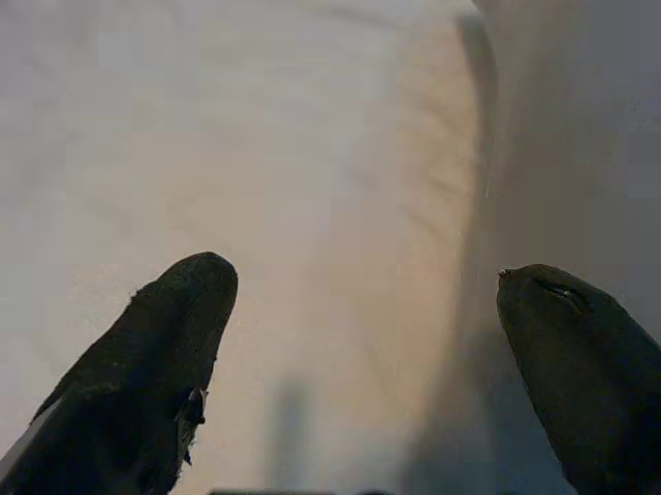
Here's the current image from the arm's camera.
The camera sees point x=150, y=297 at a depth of 8.0 cm.
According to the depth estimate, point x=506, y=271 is 10.4 cm from the camera.
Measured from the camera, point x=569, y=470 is 7.7 cm away.
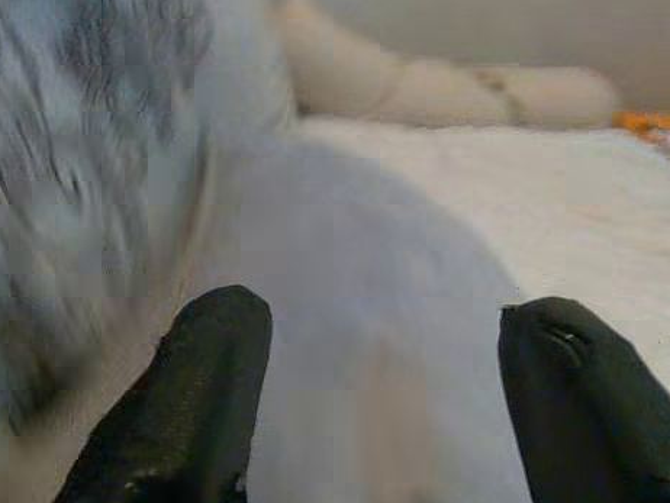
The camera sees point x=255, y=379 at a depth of 8.7 cm.
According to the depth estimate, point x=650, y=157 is 105.2 cm from the camera.
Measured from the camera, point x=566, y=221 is 82.0 cm away.
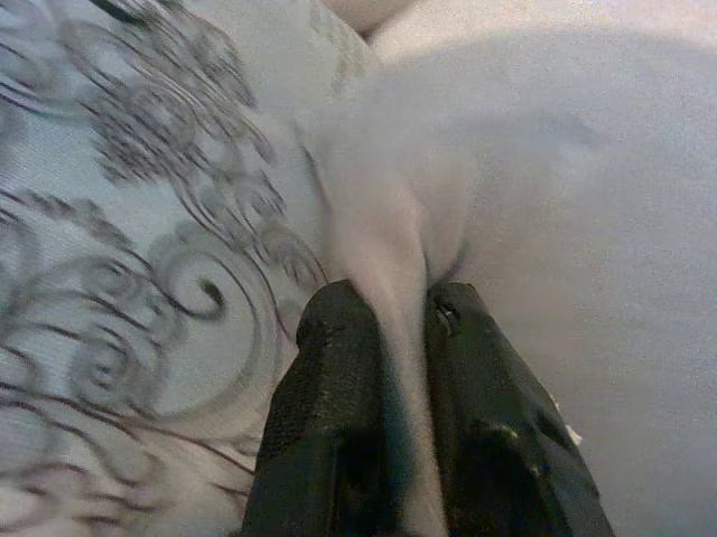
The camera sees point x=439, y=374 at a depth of 6.7 cm.
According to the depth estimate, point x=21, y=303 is 9.9 cm from the camera.
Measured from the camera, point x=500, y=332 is 7.5 cm away.
